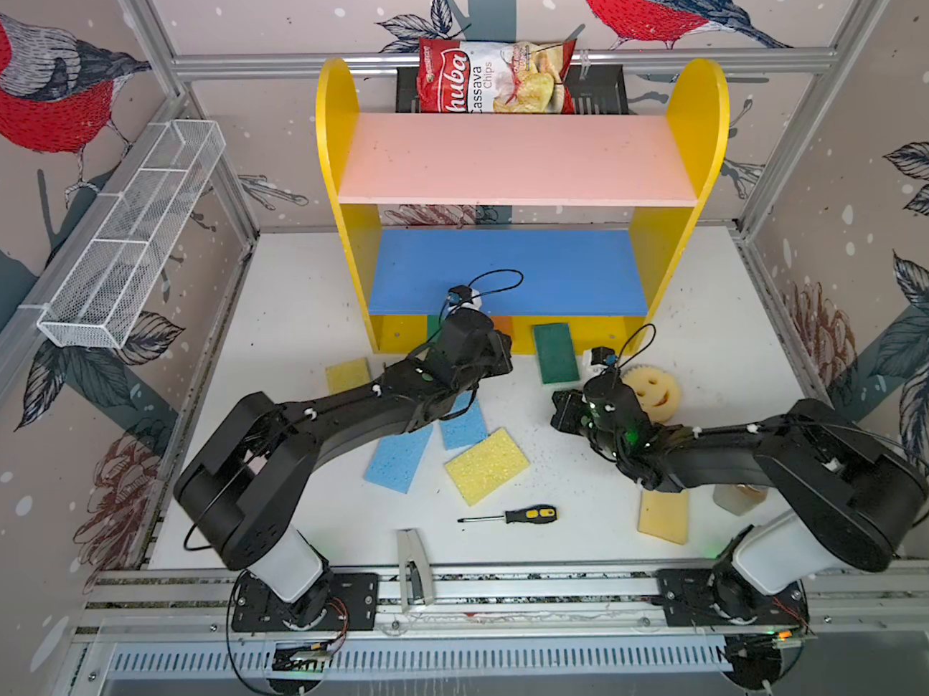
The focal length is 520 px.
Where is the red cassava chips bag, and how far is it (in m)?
(455, 77), 0.884 m
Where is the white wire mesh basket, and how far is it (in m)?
(96, 299), 0.713 m
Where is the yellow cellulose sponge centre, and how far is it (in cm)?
(484, 466), 86.1 cm
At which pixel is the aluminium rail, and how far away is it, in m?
(415, 598), 0.738 m
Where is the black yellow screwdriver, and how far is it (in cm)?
(534, 511), 81.0 cm
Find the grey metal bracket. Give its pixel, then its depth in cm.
(410, 547), 77.7 cm
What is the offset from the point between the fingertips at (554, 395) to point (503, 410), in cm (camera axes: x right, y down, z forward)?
-9.0, 3.0, 1.3
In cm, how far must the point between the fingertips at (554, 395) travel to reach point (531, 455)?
11.1
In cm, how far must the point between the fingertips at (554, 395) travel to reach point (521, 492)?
17.4
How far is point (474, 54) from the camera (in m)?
0.872
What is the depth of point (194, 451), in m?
0.911
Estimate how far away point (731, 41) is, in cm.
94.1
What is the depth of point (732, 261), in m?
1.191
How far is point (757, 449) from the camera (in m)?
0.499
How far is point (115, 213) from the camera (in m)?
0.769
